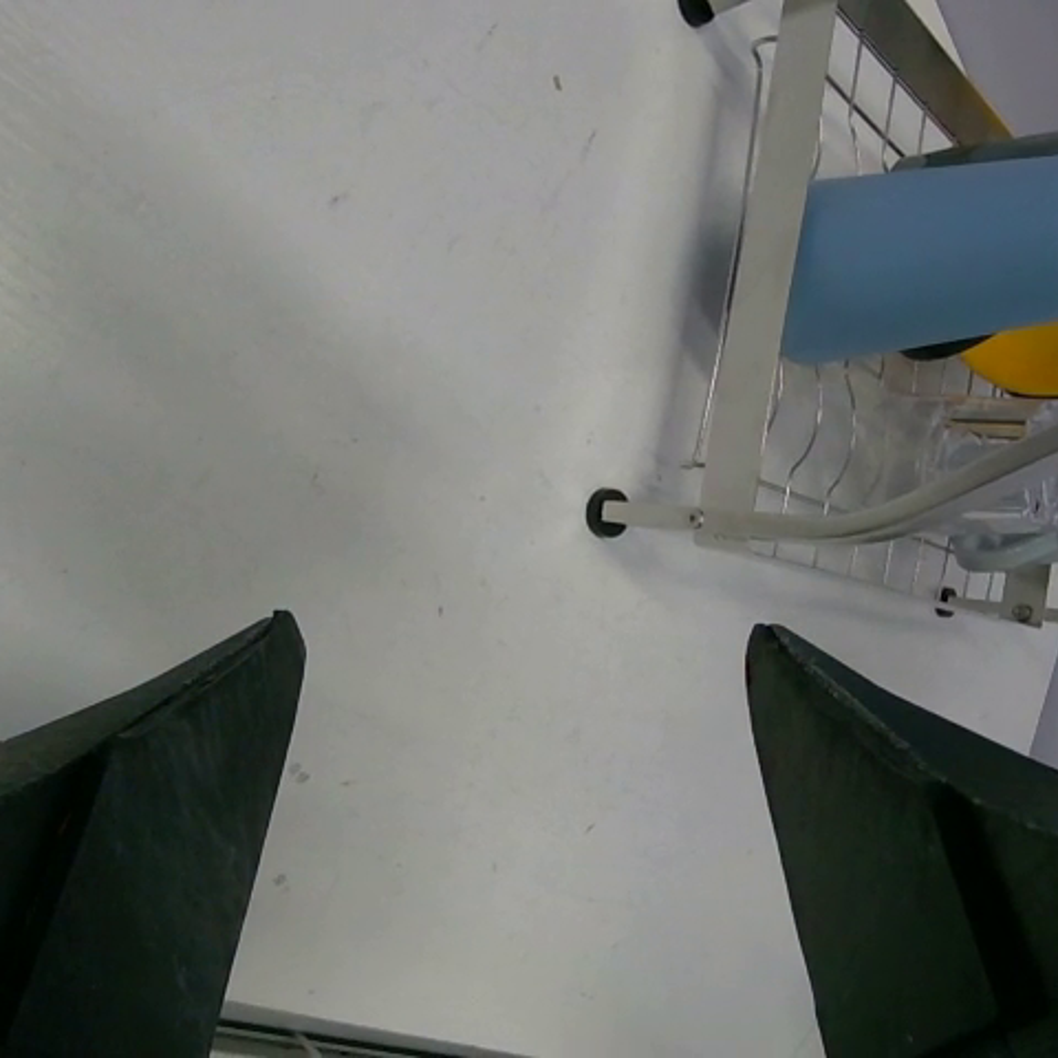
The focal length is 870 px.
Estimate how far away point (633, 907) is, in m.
0.46
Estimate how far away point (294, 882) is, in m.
0.33
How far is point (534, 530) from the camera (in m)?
0.39
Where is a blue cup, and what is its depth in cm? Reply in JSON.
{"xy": [929, 254], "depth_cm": 34.2}
